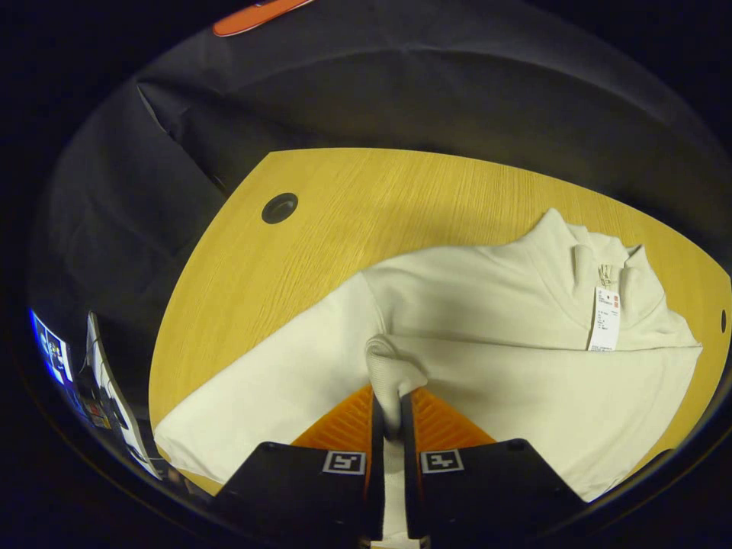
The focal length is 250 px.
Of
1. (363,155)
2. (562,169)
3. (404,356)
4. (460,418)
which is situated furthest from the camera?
(363,155)

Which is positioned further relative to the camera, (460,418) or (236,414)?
(236,414)

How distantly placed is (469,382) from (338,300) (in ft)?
0.454

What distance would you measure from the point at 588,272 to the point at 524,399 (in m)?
0.149

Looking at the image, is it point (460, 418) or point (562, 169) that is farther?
point (562, 169)

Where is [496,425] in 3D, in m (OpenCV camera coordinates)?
(0.094, 0.130, 0.130)

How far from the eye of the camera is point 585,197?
0.213 metres

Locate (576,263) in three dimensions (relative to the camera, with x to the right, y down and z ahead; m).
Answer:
(0.201, -0.014, 0.171)

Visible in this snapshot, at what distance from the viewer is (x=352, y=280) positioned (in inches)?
8.92

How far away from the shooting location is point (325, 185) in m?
0.318

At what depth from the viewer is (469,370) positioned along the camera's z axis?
0.158 metres

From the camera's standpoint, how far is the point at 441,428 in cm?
8.5

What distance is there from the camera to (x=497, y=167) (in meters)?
0.266

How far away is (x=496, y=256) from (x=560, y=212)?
127mm

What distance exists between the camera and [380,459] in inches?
2.65

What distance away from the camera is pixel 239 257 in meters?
0.298

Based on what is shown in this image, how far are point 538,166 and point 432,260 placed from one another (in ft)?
0.786

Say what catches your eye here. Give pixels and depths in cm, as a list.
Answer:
- cream garment [512, 305]: 17.8 cm
- wooden table [329, 221]: 28.3 cm
